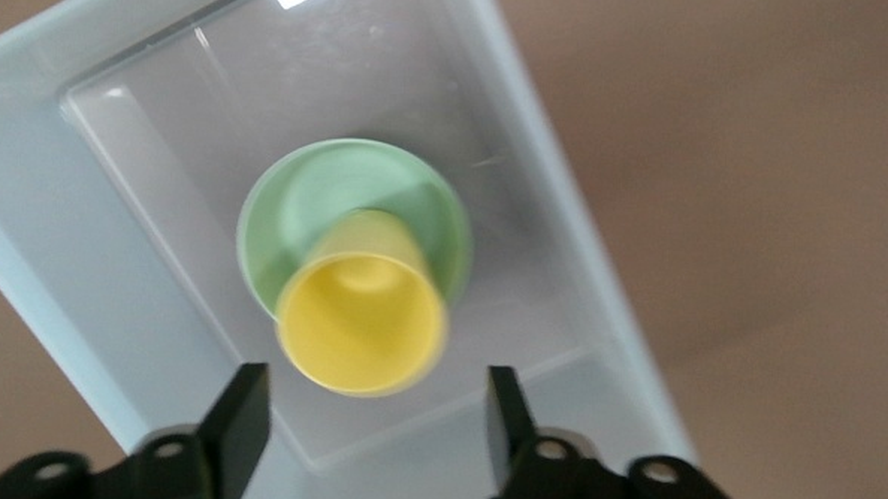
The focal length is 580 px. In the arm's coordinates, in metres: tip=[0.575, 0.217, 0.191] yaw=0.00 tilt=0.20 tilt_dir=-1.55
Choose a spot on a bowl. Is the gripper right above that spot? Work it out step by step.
Bowl: pixel (337, 187)
Spot straight below the gripper: (395, 182)
Gap right in the image ≈ -0.035 m
Gap up in the image ≈ -0.003 m
Image right, in the arm's axes = (cos(yaw), sin(yaw)) = (cos(0.00), sin(0.00)) = (1.000, 0.000)
Image up, in the arm's axes = (-sin(yaw), cos(yaw)) = (0.000, 1.000)
Move = gap right * image right + gap up * image up = -0.035 * (1.000, 0.000) + (-0.003) * (0.000, 1.000) = (-0.035, -0.003) m
New position = tip + move = (0.575, 0.217) + (-0.035, -0.003) = (0.540, 0.214) m
Distance to move = sqrt((-0.035)^2 + (-0.003)^2) = 0.035 m
Lined up (within 0.02 m)? 0.035 >= 0.02, so no
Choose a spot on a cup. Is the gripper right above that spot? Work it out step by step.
Cup: pixel (361, 321)
Spot straight below the gripper: (395, 182)
Gap right in the image ≈ -0.019 m
Gap up in the image ≈ -0.061 m
Image right, in the arm's axes = (cos(yaw), sin(yaw)) = (cos(0.00), sin(0.00)) = (1.000, 0.000)
Image up, in the arm's axes = (-sin(yaw), cos(yaw)) = (0.000, 1.000)
Move = gap right * image right + gap up * image up = -0.019 * (1.000, 0.000) + (-0.061) * (0.000, 1.000) = (-0.019, -0.061) m
New position = tip + move = (0.575, 0.217) + (-0.019, -0.061) = (0.556, 0.156) m
Distance to move = sqrt((-0.019)^2 + (-0.061)^2) = 0.064 m
Lined up (within 0.02 m)? 0.064 >= 0.02, so no
